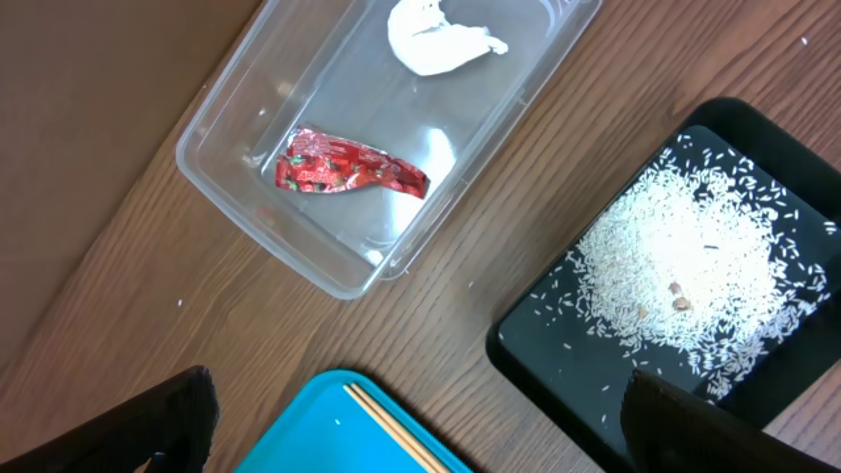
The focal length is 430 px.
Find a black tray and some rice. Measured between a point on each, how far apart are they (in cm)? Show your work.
Black tray: pixel (545, 354), depth ≈ 36.5 cm
Rice: pixel (683, 263), depth ≈ 34.6 cm
Offset across the image ≈ 13.3 cm
Depth offset = 36.5 − 34.6 = 1.9 cm
Total distance = √(offset across the image² + depth offset²) = √(13.3² + 1.9²) = 13.4 cm
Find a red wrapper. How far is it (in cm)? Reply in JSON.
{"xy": [351, 167], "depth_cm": 37.1}
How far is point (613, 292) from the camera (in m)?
0.355
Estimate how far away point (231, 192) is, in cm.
32.2
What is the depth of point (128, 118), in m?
0.394
